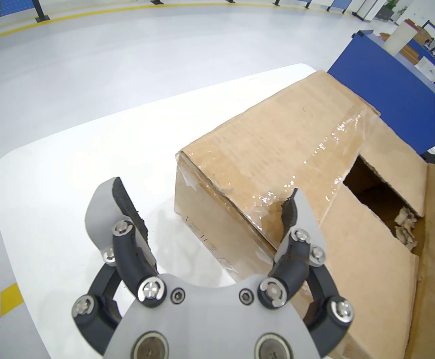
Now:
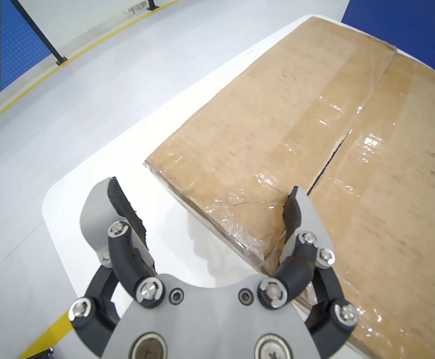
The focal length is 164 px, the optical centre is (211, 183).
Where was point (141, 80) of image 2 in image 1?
[126, 65]
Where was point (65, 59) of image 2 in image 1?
[47, 18]
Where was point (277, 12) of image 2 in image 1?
[268, 51]
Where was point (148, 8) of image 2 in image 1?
[152, 1]
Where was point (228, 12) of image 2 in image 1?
[227, 34]
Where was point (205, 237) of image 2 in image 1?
[189, 243]
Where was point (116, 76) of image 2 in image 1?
[100, 53]
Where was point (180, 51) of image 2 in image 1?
[175, 52]
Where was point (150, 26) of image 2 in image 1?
[149, 18]
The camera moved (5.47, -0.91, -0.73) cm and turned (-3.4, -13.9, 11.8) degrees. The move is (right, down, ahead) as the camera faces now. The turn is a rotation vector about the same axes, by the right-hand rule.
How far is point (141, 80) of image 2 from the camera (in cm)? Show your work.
Match in image 1: (126, 65)
Lens distortion: too large to triangulate
Estimated depth: about 145.6 cm
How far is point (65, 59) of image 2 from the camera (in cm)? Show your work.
Match in image 1: (47, 18)
Lens distortion: too large to triangulate
Estimated depth: about 173.2 cm
